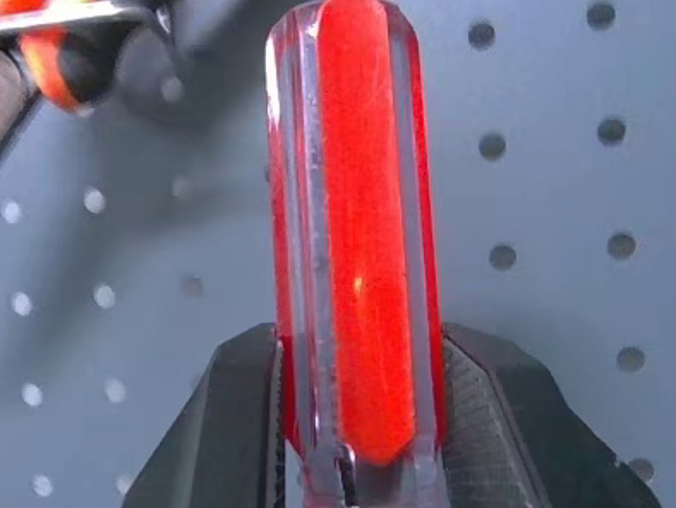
Would the point at (380, 79) be farther from the viewpoint than the point at (519, 4)? True or false?
False.
depth from camera for the point at (239, 158)
17.2 centimetres.
Give me the depth of the point at (124, 6).
14.3 centimetres.
Does the point at (304, 495) appear closer to the camera than the point at (54, 345) in this picture? True or false?
True.
Give me the depth of the point at (567, 30).
16.0 centimetres.
What's the spatial distance between the point at (567, 30) and the point at (239, 158)?
8.3 centimetres.
How far off is the point at (304, 495) from the point at (54, 345)?
11.7 centimetres.
